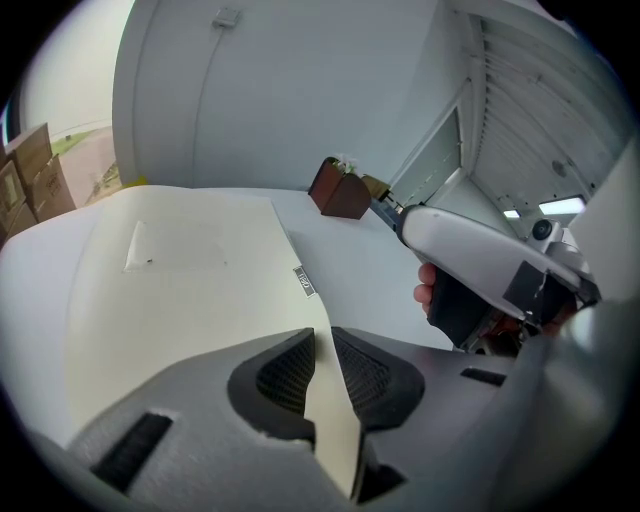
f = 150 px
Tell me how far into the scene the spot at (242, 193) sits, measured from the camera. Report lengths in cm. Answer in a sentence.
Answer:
The range from the camera to the spot at (242, 193) is 30.4 centimeters.
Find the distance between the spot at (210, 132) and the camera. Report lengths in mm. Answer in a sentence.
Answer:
Looking through the camera, the spot at (210, 132) is about 475 millimeters away.
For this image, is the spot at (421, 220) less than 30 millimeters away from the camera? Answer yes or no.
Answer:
No.
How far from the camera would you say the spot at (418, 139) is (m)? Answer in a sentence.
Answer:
From the viewpoint of this photo, the spot at (418, 139) is 1.201 meters away.
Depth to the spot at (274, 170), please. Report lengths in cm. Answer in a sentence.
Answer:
Measured from the camera, the spot at (274, 170) is 83.4 centimeters away.
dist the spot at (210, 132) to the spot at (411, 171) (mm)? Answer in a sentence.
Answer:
The segment joining the spot at (210, 132) and the spot at (411, 171) has a length of 2374 millimeters.
